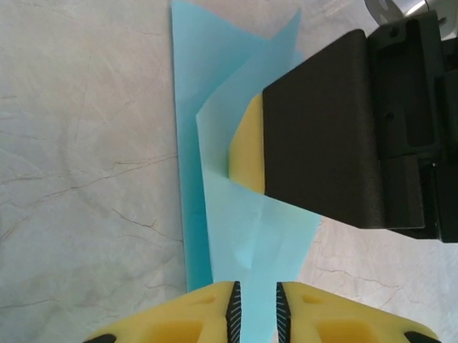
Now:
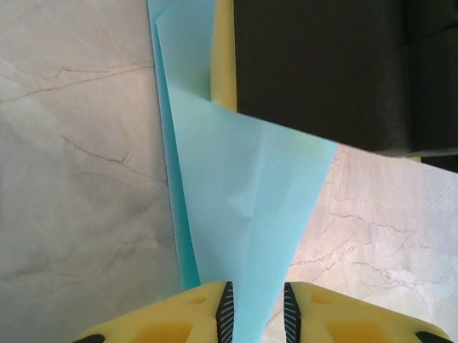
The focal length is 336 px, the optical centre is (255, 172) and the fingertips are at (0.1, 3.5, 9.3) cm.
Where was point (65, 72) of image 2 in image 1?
[117, 165]
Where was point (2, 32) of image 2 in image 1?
[82, 142]
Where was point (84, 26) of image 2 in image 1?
[132, 133]
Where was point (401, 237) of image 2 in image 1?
[388, 291]
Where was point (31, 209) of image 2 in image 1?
[90, 261]
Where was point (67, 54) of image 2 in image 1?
[119, 153]
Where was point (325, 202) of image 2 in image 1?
[313, 259]
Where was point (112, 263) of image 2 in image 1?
[141, 302]
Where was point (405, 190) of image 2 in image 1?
[392, 247]
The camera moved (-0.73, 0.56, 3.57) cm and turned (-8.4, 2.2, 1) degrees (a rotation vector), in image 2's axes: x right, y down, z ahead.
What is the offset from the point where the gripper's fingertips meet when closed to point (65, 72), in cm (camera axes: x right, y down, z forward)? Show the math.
Same point in image 1: (117, 165)
Lens distortion: small
Corrected for the turn = (117, 165) rotated by (8.4, -2.2, -1) degrees = (99, 117)
Parallax in y = 117 - 72 = 45 px
Pixels from centre = 117 - 172 = -55 px
Depth = (focal length × move down - pixels from centre × move ahead) / parallax = (336 × 0.56 - (-55) × 3.57) / 45 = (188.16 - (-196.35)) / 45 = 384.51 / 45 = 8.5 cm
Right of the camera = (x - centre x) × depth / focal length = (65 - 255) × 8.5 / 336 = -4.8 cm
Down from the camera = (y - centre y) × depth / focal length = (72 - 172) × 8.5 / 336 = -2.5 cm
Offset = (right, down, depth) - fingertips = (-4.8, -2.5, 8.5) - (0.1, 3.5, 9.3) = (-4.9, -6.0, -0.8) cm
If I closed now, would that point be between the fingertips? no
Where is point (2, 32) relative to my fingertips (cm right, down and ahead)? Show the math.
Same point in image 1: (82, 142)
Lens distortion: small
Corrected for the turn = (82, 142) rotated by (8.4, -2.2, -1) degrees = (60, 93)
Parallax in y = 93 - 32 = 61 px
Pixels from centre = 93 - 172 = -79 px
Depth = (focal length × move down - pixels from centre × move ahead) / parallax = (336 × 0.56 - (-79) × 3.57) / 61 = (188.16 - (-282.03)) / 61 = 470.19 / 61 = 7.7 cm
Right of the camera = (x - centre x) × depth / focal length = (2 - 255) × 7.7 / 336 = -5.8 cm
Down from the camera = (y - centre y) × depth / focal length = (32 - 172) × 7.7 / 336 = -3.2 cm
Offset = (right, down, depth) - fingertips = (-5.8, -3.2, 7.7) - (0.1, 3.5, 9.3) = (-5.9, -6.7, -1.6) cm
If I closed now, would that point be between the fingertips? no
